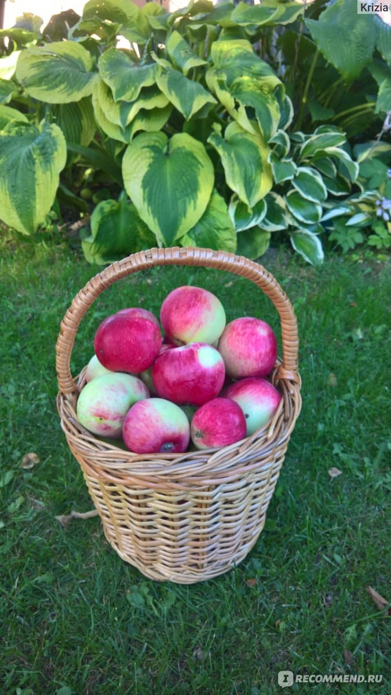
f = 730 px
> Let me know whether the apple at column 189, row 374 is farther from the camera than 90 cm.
nope
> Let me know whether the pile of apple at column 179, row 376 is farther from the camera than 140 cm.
nope
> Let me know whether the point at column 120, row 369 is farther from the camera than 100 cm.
nope
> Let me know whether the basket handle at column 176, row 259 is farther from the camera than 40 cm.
yep
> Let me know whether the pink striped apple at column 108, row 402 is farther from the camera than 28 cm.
yep
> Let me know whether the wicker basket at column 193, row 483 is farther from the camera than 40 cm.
yep
